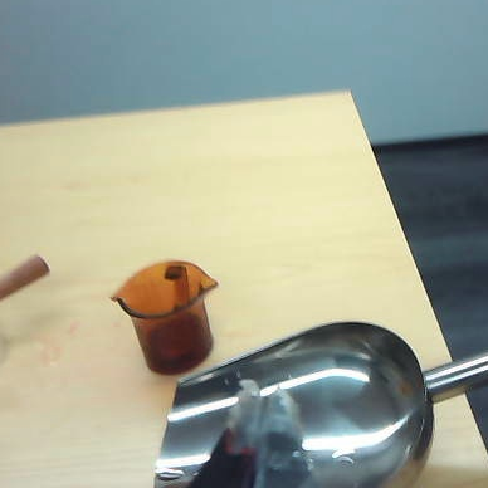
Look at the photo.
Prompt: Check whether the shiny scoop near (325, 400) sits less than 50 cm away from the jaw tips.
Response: yes

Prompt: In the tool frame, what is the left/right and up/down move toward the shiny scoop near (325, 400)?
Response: right by 0.9 cm, down by 21.7 cm

